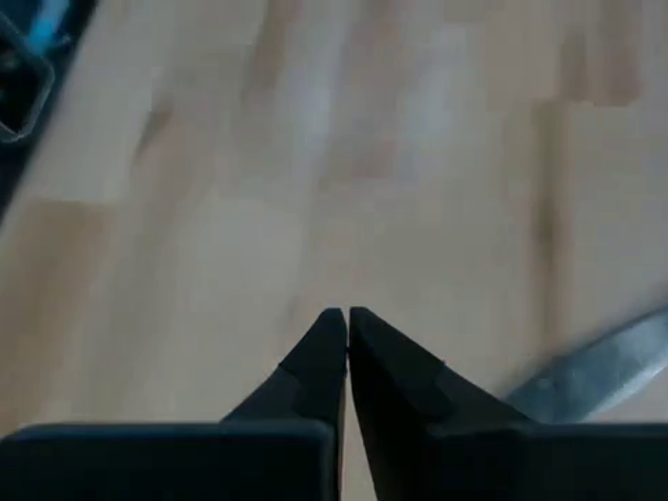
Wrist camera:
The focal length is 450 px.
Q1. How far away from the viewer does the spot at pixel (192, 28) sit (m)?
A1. 0.226 m

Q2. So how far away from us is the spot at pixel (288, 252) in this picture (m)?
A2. 0.179 m

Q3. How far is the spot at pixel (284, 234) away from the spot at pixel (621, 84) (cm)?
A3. 15.9 cm

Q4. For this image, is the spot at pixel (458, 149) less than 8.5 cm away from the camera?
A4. no

